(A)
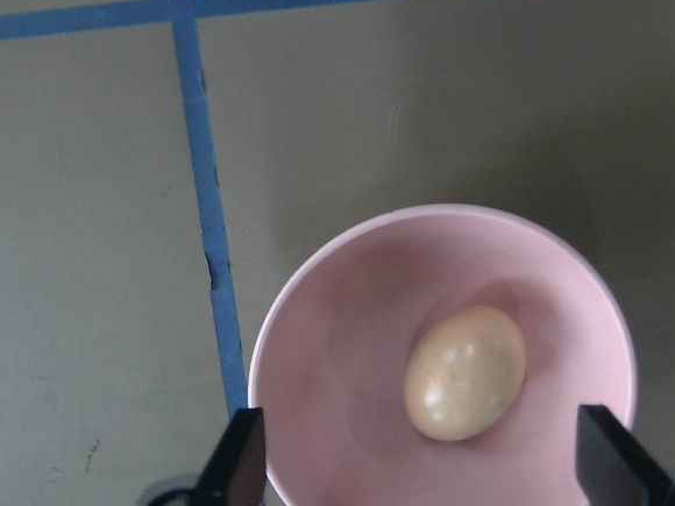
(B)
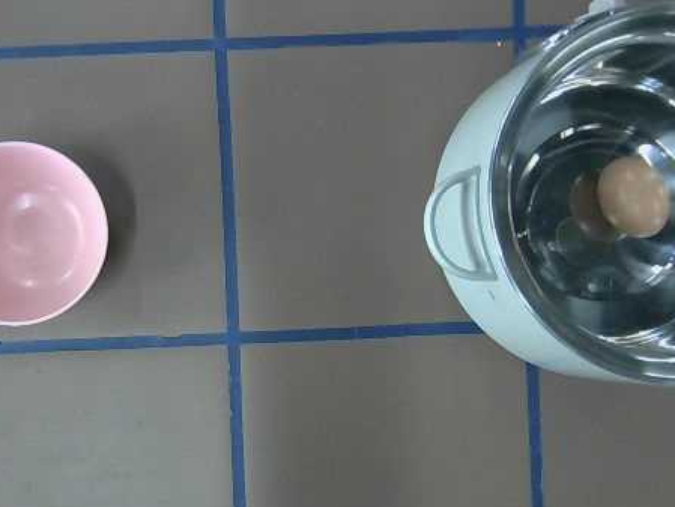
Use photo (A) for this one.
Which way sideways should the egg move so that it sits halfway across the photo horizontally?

left

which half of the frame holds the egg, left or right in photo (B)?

right

